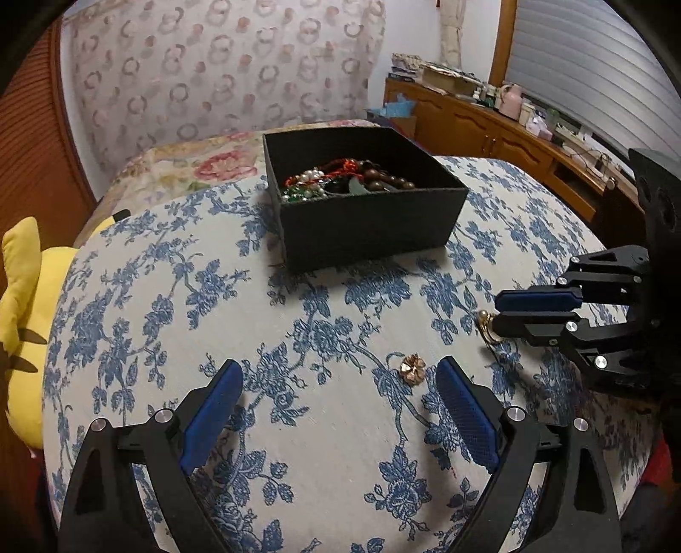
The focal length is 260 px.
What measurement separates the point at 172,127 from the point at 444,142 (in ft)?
6.21

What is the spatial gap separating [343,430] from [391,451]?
0.088 feet

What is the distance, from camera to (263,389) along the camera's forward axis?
125 mm

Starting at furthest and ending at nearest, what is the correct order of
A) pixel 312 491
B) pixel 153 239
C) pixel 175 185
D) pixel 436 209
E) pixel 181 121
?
pixel 181 121 → pixel 175 185 → pixel 153 239 → pixel 436 209 → pixel 312 491

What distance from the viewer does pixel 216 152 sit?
951mm

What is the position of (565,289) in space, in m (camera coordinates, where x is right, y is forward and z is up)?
(0.136, 0.115, 0.000)

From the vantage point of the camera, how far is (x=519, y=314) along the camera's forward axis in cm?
12.2

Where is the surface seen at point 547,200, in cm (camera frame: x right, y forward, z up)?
(32.7, 30.0, 14.1)

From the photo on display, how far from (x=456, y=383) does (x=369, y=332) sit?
0.07 metres

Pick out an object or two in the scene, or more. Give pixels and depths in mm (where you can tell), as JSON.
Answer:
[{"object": "yellow plush toy", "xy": [22, 323]}, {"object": "cream cloth", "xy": [341, 447], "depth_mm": 110}, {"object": "black box", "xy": [370, 225], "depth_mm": 156}]

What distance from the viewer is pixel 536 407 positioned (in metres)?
0.12

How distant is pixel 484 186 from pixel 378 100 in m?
2.11

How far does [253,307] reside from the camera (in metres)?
0.16

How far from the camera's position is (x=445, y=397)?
3.97 inches

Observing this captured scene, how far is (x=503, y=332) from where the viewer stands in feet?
0.43

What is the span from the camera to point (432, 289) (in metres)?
0.17

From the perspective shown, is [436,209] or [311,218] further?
[436,209]

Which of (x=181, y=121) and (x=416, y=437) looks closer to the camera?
(x=416, y=437)
